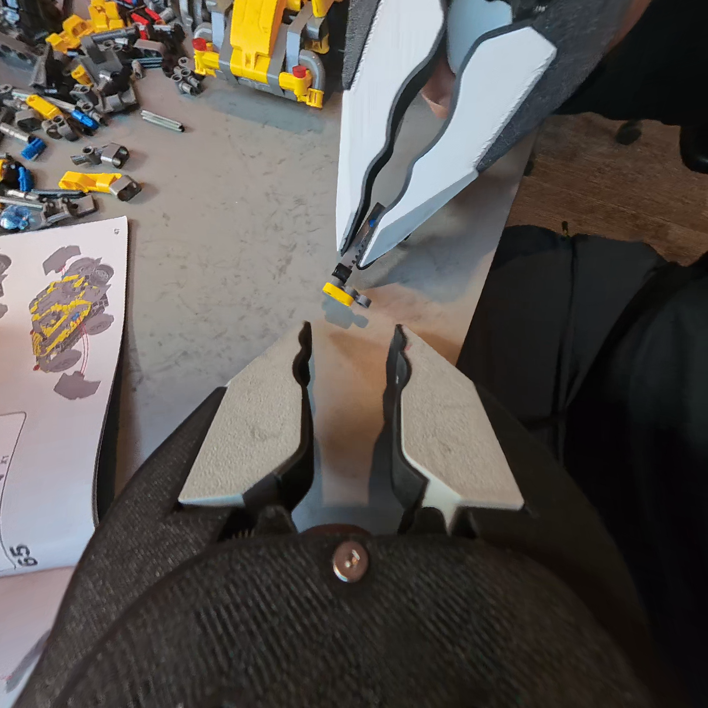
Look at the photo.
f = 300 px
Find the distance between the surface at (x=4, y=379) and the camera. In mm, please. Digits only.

150

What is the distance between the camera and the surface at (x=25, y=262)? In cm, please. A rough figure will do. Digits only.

17

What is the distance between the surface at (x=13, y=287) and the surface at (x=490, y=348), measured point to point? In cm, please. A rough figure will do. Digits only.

34

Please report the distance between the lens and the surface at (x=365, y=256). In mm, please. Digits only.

146

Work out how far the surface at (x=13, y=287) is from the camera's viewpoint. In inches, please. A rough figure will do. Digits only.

7

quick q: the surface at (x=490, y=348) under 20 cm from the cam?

nope

